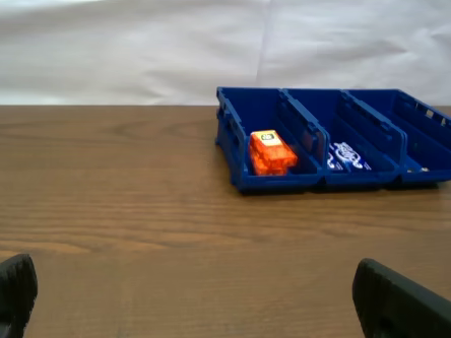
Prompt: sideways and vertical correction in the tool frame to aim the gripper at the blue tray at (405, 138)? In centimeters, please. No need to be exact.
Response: 24 to the right, 8 down

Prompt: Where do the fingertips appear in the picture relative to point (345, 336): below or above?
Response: above

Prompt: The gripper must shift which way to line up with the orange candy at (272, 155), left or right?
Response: right

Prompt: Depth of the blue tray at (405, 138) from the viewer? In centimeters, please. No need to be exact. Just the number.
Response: 38

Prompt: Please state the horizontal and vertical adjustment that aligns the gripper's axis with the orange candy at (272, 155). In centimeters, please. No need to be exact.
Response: 8 to the right, 10 down

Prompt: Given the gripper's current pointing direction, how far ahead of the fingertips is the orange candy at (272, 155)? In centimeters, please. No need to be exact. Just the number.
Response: 29

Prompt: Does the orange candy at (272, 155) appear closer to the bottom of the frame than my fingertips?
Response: no

